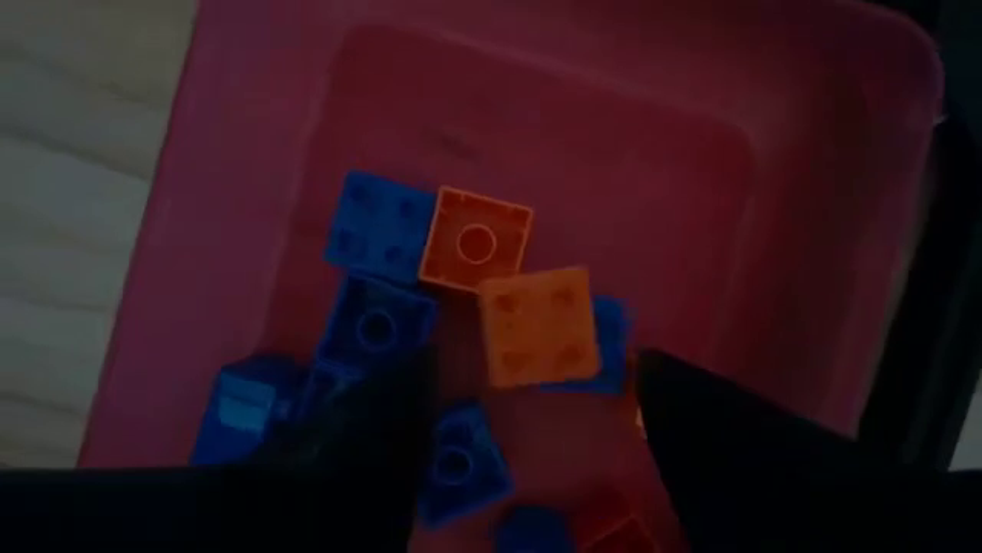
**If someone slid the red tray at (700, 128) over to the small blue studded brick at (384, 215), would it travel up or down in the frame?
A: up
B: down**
B

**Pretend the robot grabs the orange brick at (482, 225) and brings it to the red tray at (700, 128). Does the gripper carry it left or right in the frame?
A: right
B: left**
A

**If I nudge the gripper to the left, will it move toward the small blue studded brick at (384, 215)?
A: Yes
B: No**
A

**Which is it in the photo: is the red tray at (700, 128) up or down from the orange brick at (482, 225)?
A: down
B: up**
B

